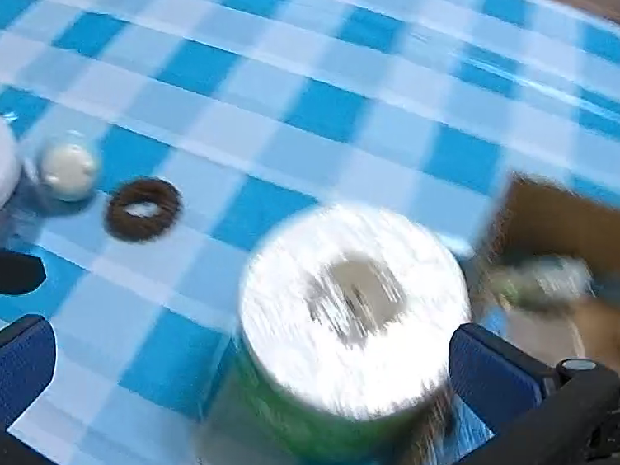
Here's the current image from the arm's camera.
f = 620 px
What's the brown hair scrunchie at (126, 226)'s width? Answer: The brown hair scrunchie at (126, 226) is approximately 4.8 cm in width.
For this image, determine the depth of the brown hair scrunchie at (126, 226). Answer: The brown hair scrunchie at (126, 226) sits 37.9 cm from the camera.
